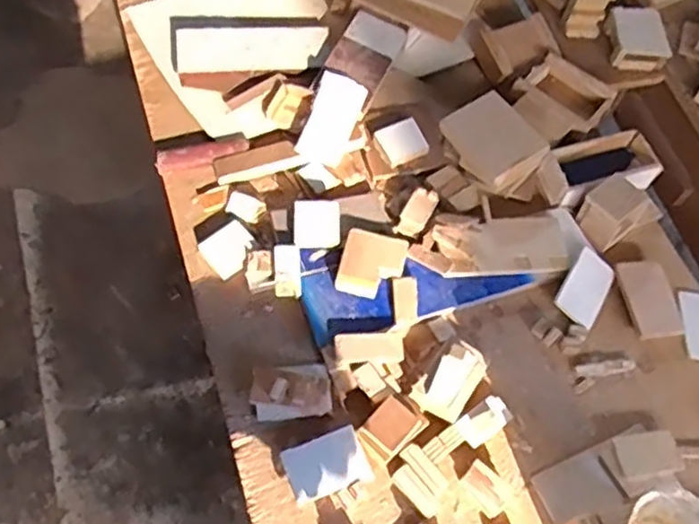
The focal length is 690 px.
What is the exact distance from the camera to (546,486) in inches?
24.79

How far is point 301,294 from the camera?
27.09 inches

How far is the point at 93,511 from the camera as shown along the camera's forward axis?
131.3 centimetres

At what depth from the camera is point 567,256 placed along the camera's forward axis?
72.1 centimetres

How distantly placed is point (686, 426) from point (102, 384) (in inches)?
44.14

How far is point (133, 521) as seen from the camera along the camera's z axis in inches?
51.68

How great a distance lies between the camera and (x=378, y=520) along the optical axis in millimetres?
610

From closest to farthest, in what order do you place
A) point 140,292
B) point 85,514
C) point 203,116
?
1. point 203,116
2. point 85,514
3. point 140,292

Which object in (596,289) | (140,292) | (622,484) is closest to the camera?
(622,484)

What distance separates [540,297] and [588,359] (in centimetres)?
8.0

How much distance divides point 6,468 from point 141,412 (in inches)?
10.11

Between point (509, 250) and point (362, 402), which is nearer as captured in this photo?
point (362, 402)

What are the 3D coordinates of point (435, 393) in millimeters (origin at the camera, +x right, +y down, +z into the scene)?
(81, 124, 647)

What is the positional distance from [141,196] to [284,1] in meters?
0.92

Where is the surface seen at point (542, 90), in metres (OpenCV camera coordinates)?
(0.233, -0.208, 0.824)

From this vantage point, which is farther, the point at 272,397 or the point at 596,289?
the point at 596,289

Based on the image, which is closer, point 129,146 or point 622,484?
point 622,484

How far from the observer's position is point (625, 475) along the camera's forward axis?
62.7 centimetres

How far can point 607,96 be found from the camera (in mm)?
822

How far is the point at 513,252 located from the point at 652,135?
0.45 metres

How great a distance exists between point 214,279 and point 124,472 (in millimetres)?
805

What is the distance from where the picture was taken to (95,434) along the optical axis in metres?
1.37

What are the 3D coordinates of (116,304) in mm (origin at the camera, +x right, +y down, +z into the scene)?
(-509, 93, 1518)
